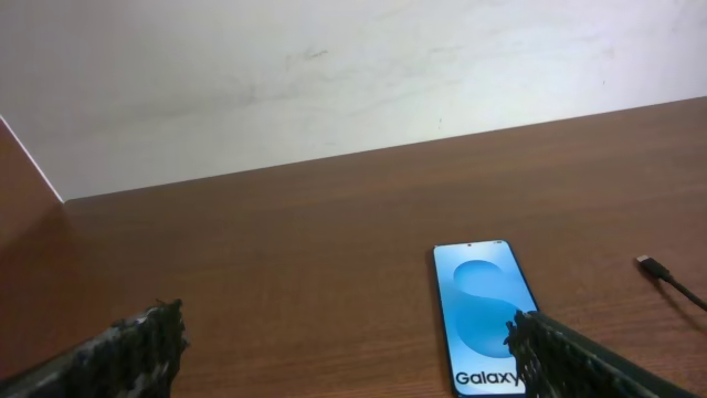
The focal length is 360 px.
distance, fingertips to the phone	25 cm.
